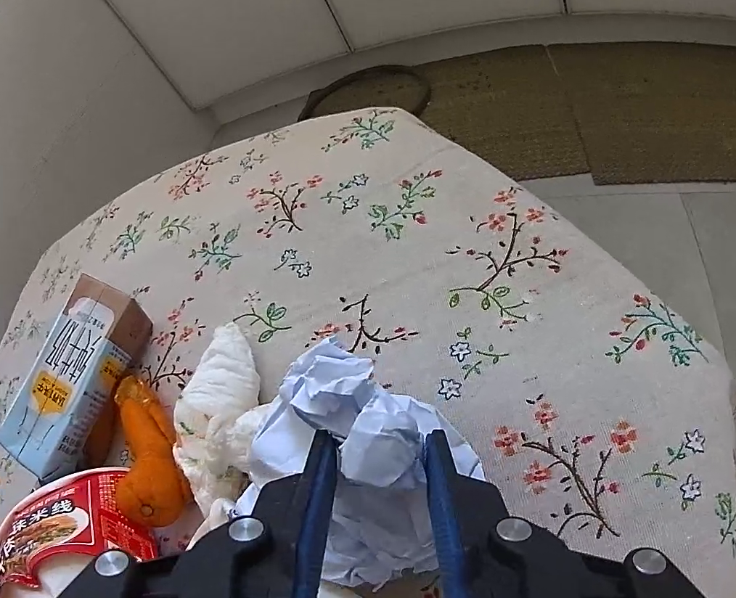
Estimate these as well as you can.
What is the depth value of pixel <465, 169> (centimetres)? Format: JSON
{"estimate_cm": 24.1}

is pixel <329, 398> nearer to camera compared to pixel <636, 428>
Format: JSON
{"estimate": true}

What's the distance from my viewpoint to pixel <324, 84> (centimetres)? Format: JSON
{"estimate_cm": 85.8}

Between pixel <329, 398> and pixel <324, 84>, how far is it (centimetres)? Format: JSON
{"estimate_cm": 88.7}

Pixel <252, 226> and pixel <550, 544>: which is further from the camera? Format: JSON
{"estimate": "pixel <252, 226>"}

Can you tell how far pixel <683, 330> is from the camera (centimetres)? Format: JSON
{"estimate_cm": 15.5}

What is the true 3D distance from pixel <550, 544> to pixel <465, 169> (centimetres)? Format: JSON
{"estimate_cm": 21.0}

